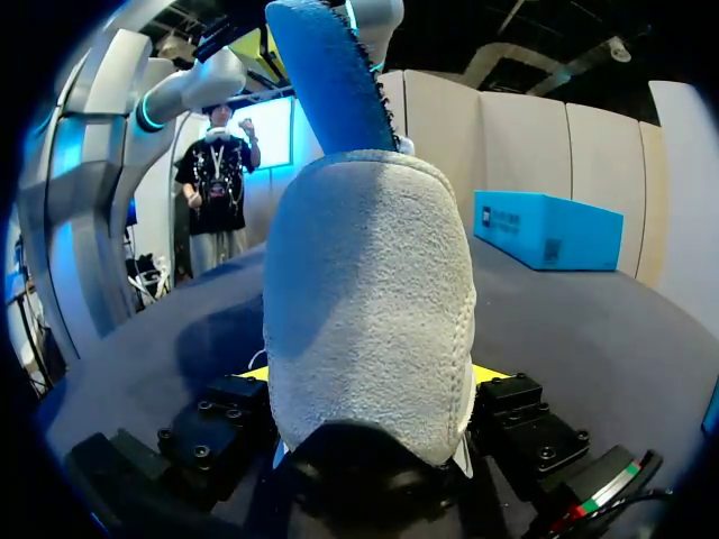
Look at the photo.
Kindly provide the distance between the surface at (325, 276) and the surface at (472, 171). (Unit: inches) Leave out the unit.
76.6
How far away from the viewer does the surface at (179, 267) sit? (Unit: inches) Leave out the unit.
86.2
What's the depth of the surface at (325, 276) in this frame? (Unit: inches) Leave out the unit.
2.7
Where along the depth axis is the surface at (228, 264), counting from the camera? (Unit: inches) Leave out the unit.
17.2
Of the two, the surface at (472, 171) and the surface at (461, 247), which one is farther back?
surface at (472, 171)
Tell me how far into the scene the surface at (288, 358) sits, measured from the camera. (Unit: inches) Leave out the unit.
2.7
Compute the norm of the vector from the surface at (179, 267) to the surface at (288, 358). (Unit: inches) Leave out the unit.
126.2
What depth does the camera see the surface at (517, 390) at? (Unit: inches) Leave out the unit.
2.8
